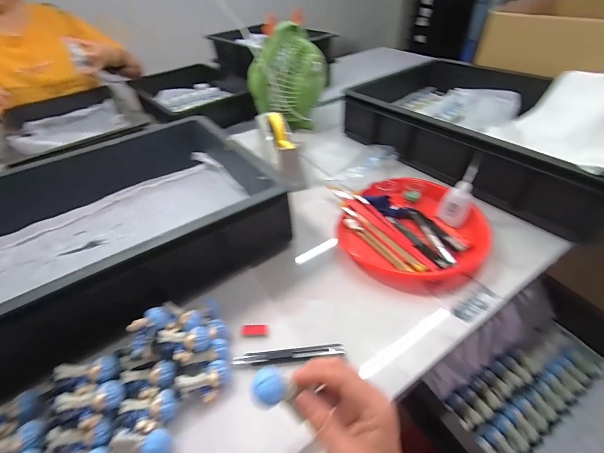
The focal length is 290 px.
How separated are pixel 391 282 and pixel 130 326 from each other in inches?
14.05

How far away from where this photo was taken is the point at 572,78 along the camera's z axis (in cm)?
63.3

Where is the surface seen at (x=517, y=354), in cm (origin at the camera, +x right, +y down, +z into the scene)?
(41.5, 24.7, 55.9)

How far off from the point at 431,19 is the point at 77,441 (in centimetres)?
276.1

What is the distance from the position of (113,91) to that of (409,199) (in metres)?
1.03

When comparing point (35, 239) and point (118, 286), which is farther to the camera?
point (35, 239)

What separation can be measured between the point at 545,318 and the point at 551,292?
0.194ft

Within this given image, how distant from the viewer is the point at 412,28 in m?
2.27

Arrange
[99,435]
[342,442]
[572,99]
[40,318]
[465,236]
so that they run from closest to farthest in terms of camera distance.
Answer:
[342,442], [99,435], [40,318], [465,236], [572,99]

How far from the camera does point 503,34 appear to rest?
78.9cm

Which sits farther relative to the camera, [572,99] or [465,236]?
[572,99]

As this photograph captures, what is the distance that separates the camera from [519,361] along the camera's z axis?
0.55 metres

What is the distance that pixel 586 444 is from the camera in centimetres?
46.5

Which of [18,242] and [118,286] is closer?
[118,286]

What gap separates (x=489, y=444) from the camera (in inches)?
18.91

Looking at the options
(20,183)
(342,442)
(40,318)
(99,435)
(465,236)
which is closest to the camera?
(342,442)

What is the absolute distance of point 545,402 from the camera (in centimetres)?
52.2

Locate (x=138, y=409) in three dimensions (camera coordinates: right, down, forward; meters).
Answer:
(-0.178, 0.199, 0.316)

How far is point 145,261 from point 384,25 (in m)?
2.70

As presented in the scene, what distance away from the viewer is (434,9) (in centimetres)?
205.5

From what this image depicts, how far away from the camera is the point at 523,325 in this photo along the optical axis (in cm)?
58.9

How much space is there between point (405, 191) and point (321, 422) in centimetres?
46.1

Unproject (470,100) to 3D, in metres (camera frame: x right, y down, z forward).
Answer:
(0.419, -0.315, 0.720)
